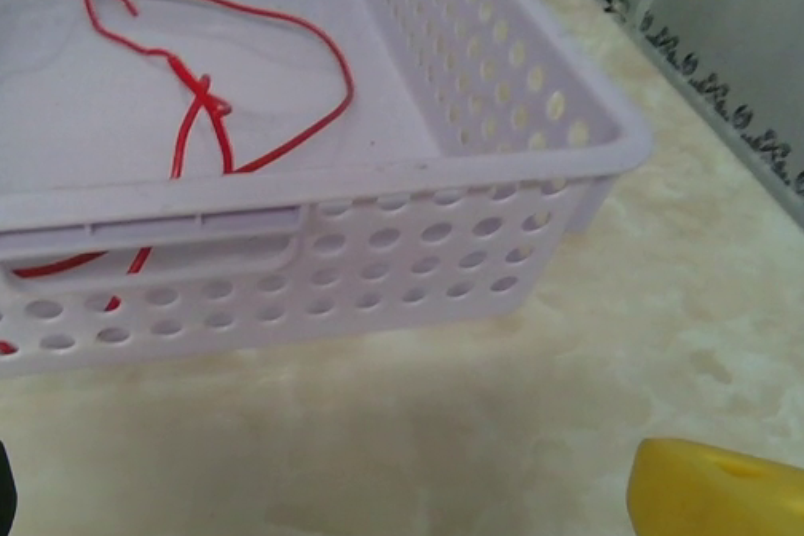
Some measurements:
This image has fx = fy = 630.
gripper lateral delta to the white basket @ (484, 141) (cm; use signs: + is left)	-6.1
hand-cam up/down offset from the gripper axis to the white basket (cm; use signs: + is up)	0.2
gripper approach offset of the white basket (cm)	15.7
